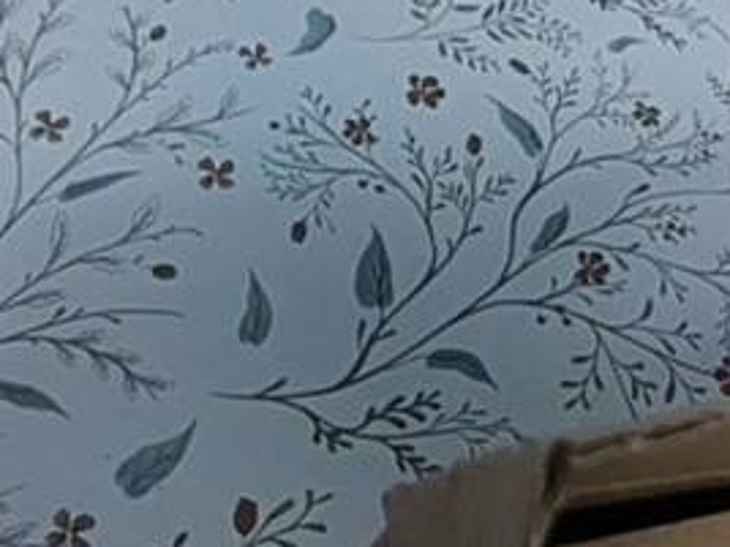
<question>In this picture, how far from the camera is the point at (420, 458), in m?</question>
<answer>Depth: 0.302 m.</answer>
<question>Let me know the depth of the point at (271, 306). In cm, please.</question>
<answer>The camera is 31.0 cm from the point at (271, 306).</answer>
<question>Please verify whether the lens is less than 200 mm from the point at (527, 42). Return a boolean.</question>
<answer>false</answer>
